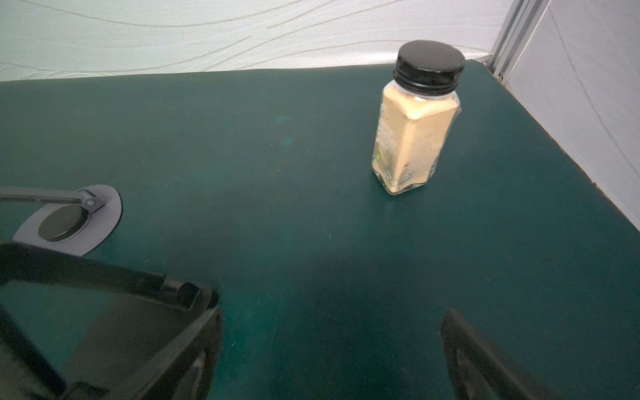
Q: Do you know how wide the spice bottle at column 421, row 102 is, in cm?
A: It measures about 5.0 cm.
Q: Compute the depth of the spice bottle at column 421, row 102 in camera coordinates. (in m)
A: Around 0.143 m.
